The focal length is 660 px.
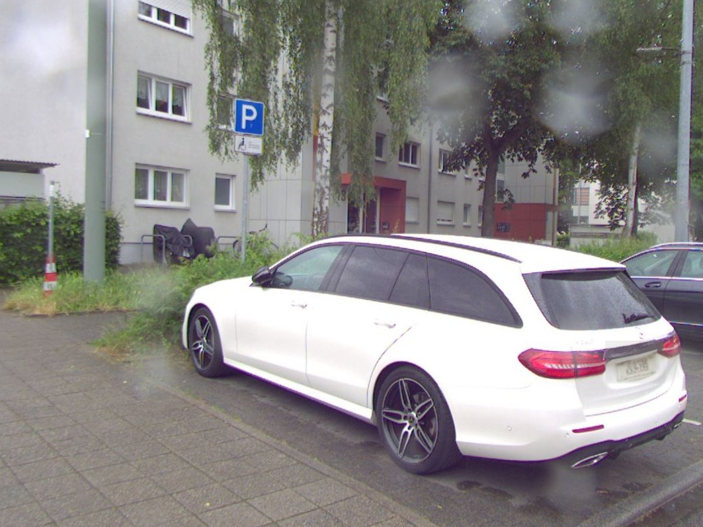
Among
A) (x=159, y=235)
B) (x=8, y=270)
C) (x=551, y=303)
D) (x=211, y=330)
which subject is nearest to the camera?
(x=551, y=303)

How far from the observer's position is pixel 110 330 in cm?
745

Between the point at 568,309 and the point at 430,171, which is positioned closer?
the point at 568,309

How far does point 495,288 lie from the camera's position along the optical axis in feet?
13.4

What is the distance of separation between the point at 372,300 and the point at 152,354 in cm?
336

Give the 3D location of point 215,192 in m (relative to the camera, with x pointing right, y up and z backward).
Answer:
(-4.51, 2.26, -21.90)

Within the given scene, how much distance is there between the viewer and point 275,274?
18.9ft

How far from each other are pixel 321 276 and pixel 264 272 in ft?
2.20

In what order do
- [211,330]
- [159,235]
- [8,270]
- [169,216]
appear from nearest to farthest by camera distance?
[211,330], [8,270], [159,235], [169,216]

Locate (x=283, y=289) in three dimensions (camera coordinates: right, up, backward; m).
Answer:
(-0.57, -0.20, -5.55)

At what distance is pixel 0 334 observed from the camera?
26.1ft

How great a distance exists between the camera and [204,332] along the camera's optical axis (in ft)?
21.5

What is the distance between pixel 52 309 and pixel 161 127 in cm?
1165

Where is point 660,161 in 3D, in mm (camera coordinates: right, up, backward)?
(14463, 4610, -30228)

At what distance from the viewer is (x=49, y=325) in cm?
854

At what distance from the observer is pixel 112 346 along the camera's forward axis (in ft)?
24.0

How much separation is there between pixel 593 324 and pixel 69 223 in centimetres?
1178

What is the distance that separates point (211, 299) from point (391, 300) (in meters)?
2.44

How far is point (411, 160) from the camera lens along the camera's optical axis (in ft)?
106

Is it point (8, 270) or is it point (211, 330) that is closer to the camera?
point (211, 330)

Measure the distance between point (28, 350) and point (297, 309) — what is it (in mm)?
3550

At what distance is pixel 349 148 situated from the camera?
1521 centimetres

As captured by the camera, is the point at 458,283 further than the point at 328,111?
No
